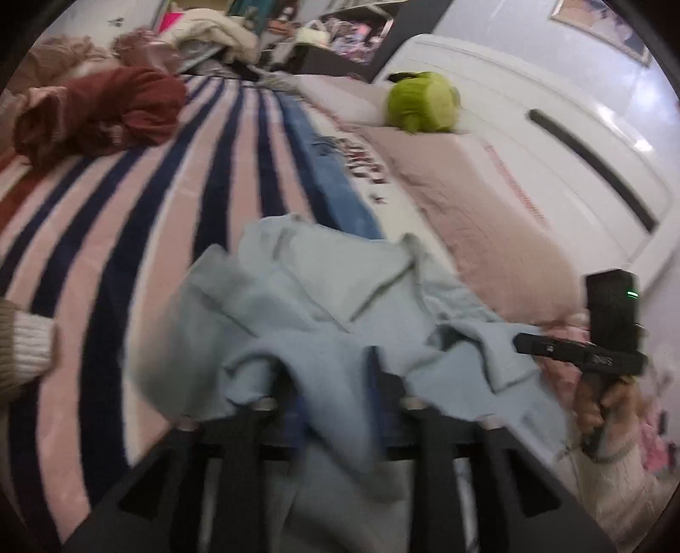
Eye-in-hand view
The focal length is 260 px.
| the point at (421, 202) z-depth | 17.0 inches |
| the point at (540, 181) camera range | 21.1 inches |
| camera distance difference the point at (491, 253) vs the point at (240, 340) | 7.2 inches |
| the point at (553, 315) depth from viewpoint | 12.2 inches |
| camera range to the point at (177, 245) | 7.2 inches |
| distance from the point at (177, 245) to the point at (553, 315) | 19.7 inches |
